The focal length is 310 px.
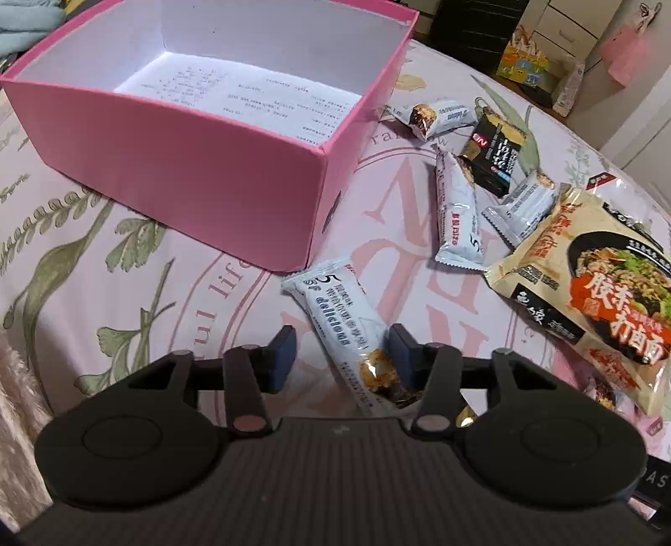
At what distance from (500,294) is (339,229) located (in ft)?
0.415

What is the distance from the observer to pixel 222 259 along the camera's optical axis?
0.188 meters

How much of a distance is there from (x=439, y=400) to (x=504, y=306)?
16.8 centimetres

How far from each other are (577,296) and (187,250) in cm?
26.5

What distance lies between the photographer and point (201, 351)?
161mm

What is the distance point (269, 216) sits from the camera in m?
0.133

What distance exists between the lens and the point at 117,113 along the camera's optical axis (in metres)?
0.099

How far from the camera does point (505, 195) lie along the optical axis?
0.252 metres

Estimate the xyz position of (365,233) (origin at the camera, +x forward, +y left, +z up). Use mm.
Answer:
(213, -18, 17)

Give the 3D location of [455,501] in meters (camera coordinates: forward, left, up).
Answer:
(0.036, -0.019, -0.039)

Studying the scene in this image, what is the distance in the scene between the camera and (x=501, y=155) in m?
0.258

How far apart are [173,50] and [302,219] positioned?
0.331m

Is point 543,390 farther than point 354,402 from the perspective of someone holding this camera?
No

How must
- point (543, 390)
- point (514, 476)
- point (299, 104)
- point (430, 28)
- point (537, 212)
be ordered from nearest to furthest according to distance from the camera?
1. point (514, 476)
2. point (543, 390)
3. point (537, 212)
4. point (299, 104)
5. point (430, 28)

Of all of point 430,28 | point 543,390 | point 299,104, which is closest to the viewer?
point 543,390

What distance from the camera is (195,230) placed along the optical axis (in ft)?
0.580

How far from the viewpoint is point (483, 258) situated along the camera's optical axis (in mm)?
206

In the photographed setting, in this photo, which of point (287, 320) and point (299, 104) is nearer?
point (287, 320)

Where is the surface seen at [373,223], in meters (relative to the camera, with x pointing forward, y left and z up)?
(0.218, -0.024, 0.025)

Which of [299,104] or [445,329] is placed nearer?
[445,329]

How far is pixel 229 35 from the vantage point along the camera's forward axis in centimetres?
24.8

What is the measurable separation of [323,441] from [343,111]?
0.268 meters

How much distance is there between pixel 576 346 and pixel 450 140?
0.707 ft
